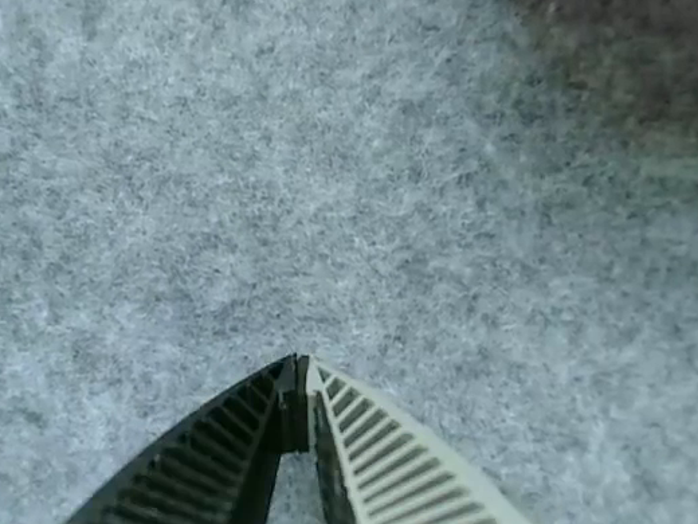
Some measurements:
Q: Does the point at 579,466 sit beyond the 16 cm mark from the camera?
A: no
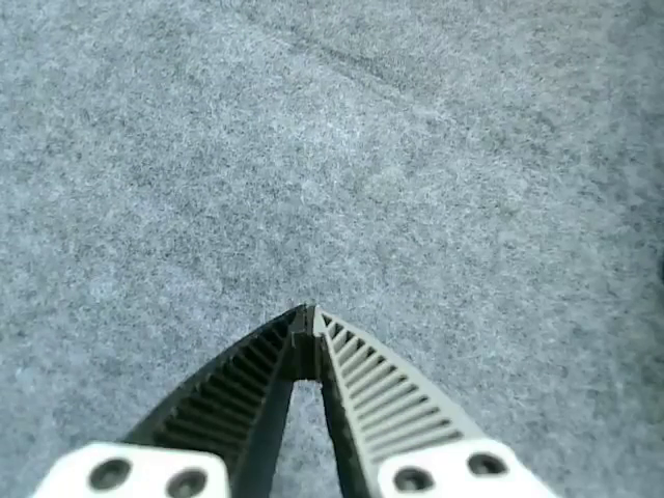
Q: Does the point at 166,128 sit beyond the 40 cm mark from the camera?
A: no
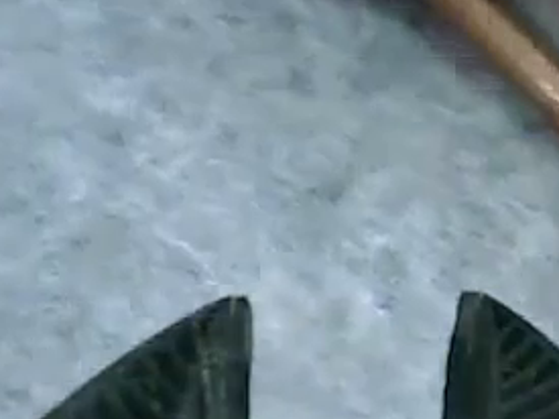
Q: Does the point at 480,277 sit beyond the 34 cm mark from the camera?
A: no
